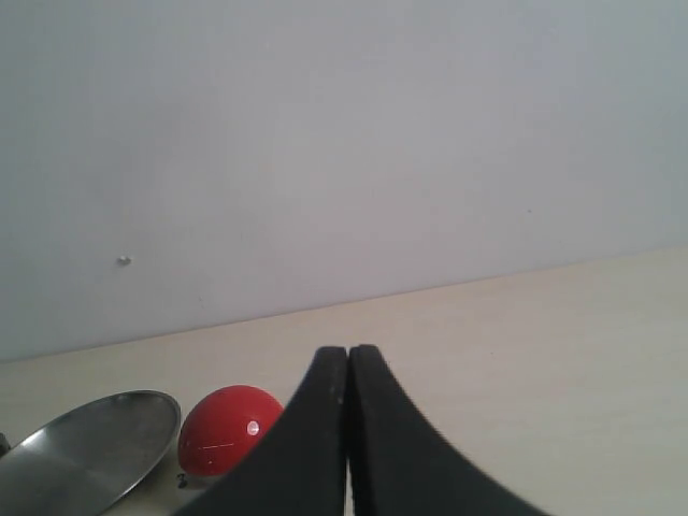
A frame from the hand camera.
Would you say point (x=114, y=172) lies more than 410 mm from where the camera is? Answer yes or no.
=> Yes.
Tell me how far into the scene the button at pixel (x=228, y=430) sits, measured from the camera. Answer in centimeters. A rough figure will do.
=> 41 cm, roughly.
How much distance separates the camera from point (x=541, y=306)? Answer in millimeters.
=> Around 579 mm.
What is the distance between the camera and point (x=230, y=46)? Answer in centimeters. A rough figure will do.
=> 60 cm or so.
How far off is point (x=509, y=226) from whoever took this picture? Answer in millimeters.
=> About 660 mm.
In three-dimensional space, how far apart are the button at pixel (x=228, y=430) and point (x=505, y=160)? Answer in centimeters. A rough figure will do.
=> The distance is about 43 cm.
